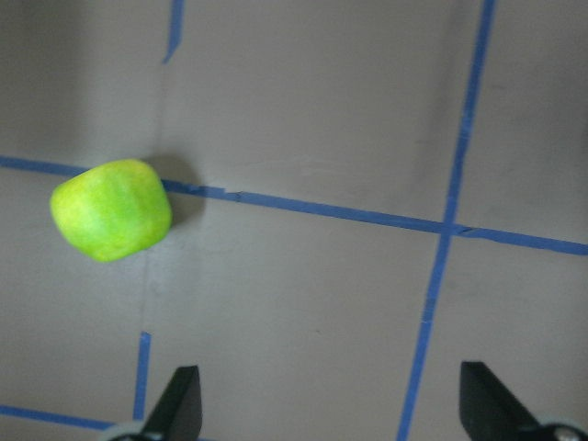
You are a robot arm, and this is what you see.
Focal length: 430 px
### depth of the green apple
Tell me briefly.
Close to 30.3 centimetres.

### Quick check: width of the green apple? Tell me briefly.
roughly 7.8 centimetres

